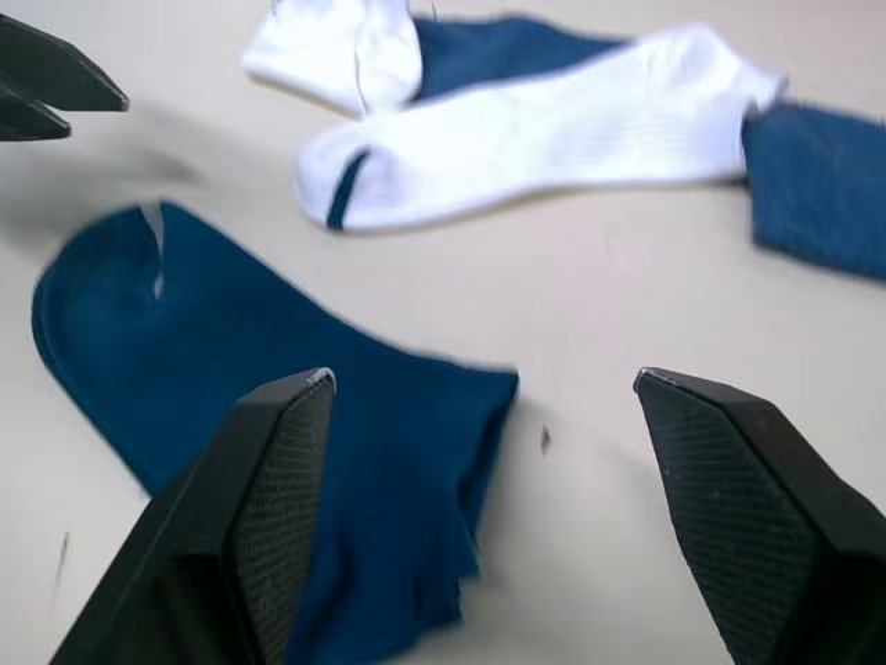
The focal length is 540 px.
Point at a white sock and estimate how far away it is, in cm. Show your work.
Pixel: (651, 111)
Edges: (297, 163), (780, 90)
Size in pixels = √((780 - 297)² + (163 - 90)²) = 488 px
True size ≈ 21.8 cm
Depth = focal length × true size / size in pixels = 540 × 21.8 / 488 = 24.1 cm
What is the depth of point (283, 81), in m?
0.314
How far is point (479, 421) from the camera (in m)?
0.165
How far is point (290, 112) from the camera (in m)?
0.298
